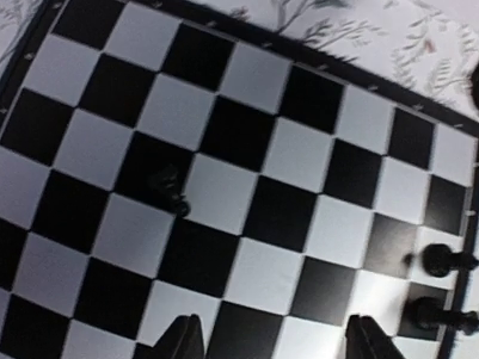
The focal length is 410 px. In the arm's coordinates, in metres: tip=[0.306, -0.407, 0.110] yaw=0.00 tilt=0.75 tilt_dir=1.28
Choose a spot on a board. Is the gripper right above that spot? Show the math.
Board: pixel (320, 169)
Spot straight below the gripper: (225, 289)
Gap right in the picture ≈ 0.048 m
Gap up in the picture ≈ 0.059 m
Picture right, in the arm's axes = (cos(yaw), sin(yaw)) = (cos(0.00), sin(0.00)) = (1.000, 0.000)
Picture up, in the arm's axes = (-sin(yaw), cos(yaw)) = (0.000, 1.000)
Move = gap right × picture right + gap up × picture up = 0.048 × (1.000, 0.000) + 0.059 × (0.000, 1.000) = (0.048, 0.059) m
New position = tip + move = (0.306, -0.407) + (0.048, 0.059) = (0.354, -0.348) m
Distance to move = √(0.048² + 0.059²) = 0.076 m
Lined up (within 0.02 m)? 0.076 ≥ 0.02, so no
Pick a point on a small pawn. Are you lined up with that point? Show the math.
Small pawn: pixel (440, 261)
Spot straight below the gripper: (225, 289)
Gap right in the picture ≈ 0.115 m
Gap up in the picture ≈ 0.008 m
Picture right, in the arm's axes = (cos(yaw), sin(yaw)) = (cos(0.00), sin(0.00)) = (1.000, 0.000)
Picture up, in the arm's axes = (-sin(yaw), cos(yaw)) = (0.000, 1.000)
Move = gap right × picture right + gap up × picture up = 0.115 × (1.000, 0.000) + 0.008 × (0.000, 1.000) = (0.115, 0.008) m
New position = tip + move = (0.306, -0.407) + (0.115, 0.008) = (0.421, -0.399) m
Distance to move = √(0.115² + 0.008²) = 0.115 m
Lined up (within 0.02 m)? 0.115 ≥ 0.02, so no
